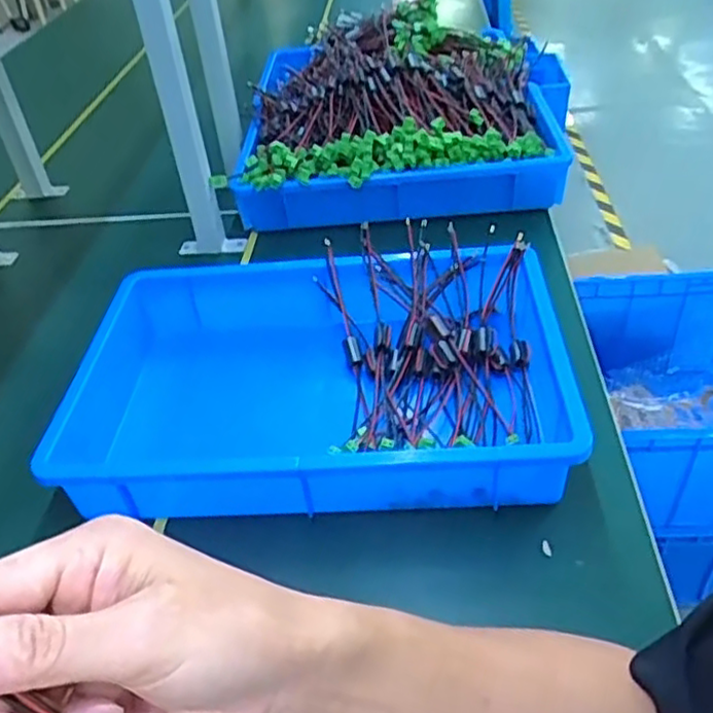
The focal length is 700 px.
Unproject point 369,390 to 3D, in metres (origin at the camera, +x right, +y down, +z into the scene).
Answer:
(0.013, 0.032, 0.663)

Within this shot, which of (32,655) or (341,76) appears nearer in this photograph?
(32,655)

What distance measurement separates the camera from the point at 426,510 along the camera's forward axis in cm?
56.5

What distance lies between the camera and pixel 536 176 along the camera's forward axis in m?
0.839

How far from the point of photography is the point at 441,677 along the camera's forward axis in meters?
0.303

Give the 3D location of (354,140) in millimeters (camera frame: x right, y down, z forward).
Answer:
(-3, -255, 826)

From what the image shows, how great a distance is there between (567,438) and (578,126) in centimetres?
214.9

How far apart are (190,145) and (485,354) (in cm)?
41.5

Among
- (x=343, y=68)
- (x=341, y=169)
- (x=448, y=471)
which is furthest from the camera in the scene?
(x=343, y=68)

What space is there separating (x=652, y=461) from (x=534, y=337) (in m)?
0.447

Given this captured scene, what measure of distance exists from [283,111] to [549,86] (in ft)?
4.271

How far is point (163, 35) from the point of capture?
2.307ft

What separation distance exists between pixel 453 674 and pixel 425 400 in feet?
1.197

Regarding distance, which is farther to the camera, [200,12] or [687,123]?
[687,123]

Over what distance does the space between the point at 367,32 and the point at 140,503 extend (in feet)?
2.395

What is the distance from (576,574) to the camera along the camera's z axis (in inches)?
20.67

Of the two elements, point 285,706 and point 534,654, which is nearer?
point 285,706

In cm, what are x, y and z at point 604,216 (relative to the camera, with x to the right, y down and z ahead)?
(72.1, -40.7, 204.4)

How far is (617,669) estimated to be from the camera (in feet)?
1.156

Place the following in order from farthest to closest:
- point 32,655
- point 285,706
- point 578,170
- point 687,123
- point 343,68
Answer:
1. point 687,123
2. point 578,170
3. point 343,68
4. point 285,706
5. point 32,655

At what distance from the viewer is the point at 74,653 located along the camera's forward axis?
0.735 feet

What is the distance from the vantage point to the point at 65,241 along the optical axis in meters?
0.947

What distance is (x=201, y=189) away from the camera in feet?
2.761
